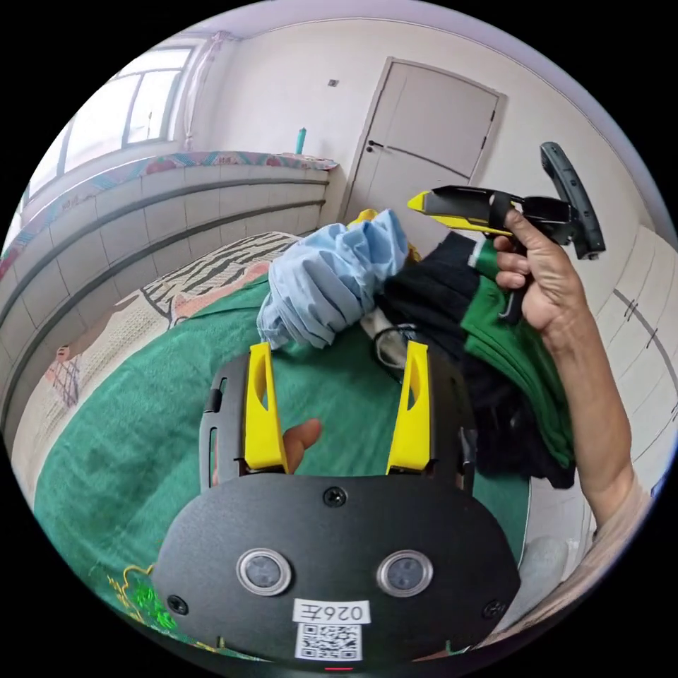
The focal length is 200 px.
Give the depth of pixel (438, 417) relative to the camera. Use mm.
About 75 mm.
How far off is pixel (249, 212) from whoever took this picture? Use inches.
About 56.0 in.
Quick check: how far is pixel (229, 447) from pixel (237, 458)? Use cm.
About 0.6 cm.
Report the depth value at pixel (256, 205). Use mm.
About 1451 mm.
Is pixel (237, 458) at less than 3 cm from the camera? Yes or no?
No.
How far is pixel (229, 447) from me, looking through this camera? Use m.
About 0.065 m.
